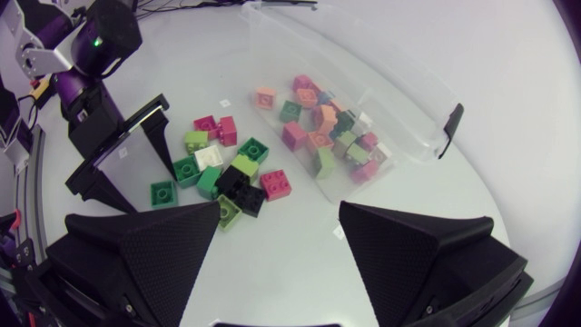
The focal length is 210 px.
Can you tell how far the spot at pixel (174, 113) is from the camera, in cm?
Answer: The depth is 32.0 centimetres.
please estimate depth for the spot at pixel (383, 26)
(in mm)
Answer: Roughly 468 millimetres.
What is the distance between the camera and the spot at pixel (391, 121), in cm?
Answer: About 13.2 centimetres.
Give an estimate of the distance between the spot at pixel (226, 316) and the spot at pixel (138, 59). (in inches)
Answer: approx 22.9 inches
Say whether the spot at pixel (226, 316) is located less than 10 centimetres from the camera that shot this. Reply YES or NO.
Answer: NO
